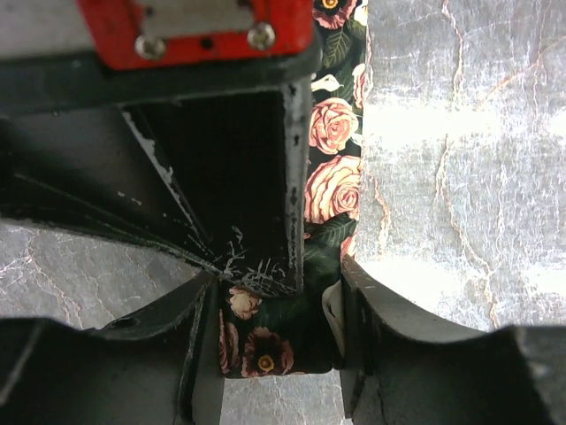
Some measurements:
Question: In three-dimensional space, how far apart are the surface at (156,20) and the surface at (336,193)? Tell me briefly.
Answer: I'd say 9.3 cm.

Question: In three-dimensional space, how far apart are the surface at (47,214) and the surface at (426,33)? Tell me briefly.
Answer: I'd say 15.5 cm.

Question: In three-dimensional space, how far apart are the surface at (378,381) and the surface at (467,275)? Tell me briefly.
Answer: I'd say 10.8 cm.

